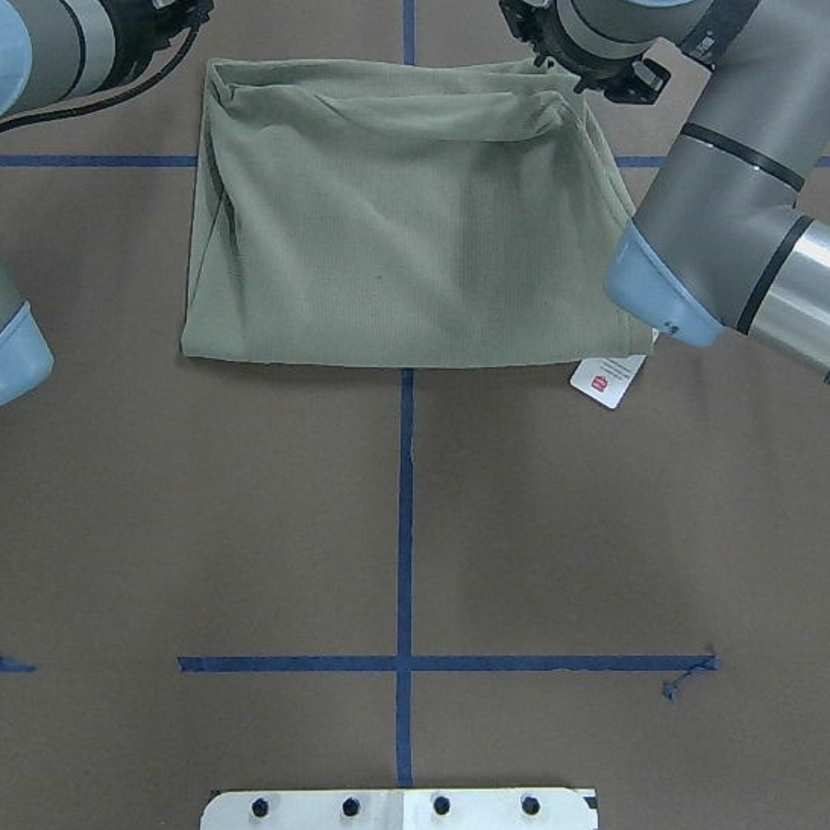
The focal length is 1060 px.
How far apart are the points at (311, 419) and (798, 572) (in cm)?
38.2
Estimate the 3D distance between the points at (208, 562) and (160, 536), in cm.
4.2
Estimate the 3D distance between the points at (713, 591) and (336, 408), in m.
0.313
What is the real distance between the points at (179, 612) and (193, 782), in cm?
11.3
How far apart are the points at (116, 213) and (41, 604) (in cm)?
31.4
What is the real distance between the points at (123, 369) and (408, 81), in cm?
33.2
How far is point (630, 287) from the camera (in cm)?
59.5
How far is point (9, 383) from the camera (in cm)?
61.9
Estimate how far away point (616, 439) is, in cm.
81.7
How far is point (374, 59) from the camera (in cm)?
90.2
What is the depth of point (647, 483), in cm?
80.4
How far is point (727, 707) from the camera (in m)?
0.750
